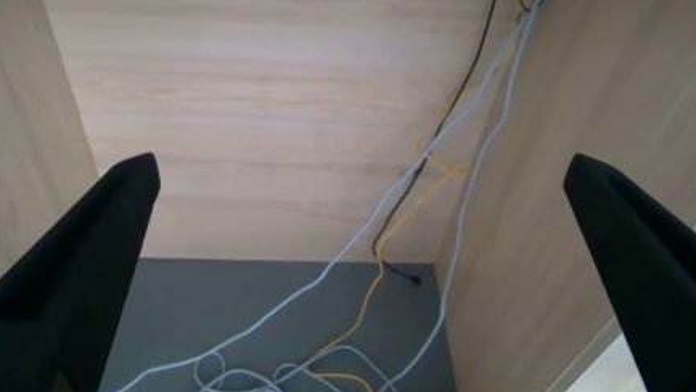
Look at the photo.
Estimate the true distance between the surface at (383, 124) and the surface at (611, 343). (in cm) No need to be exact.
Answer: 56 centimeters
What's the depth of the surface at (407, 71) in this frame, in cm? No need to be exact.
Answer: 96 centimeters
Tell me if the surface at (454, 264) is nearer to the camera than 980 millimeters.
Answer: Nope
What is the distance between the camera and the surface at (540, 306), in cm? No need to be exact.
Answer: 84 centimeters
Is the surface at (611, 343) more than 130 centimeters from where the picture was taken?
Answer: Nope
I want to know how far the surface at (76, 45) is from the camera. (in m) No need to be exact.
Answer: 0.87 meters
